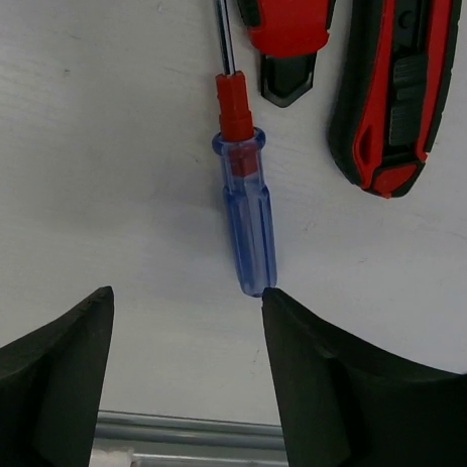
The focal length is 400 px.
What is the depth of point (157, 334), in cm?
21.9
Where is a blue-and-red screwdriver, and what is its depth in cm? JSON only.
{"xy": [239, 142], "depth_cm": 14.7}
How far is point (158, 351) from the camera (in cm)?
22.7
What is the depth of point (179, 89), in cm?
14.9
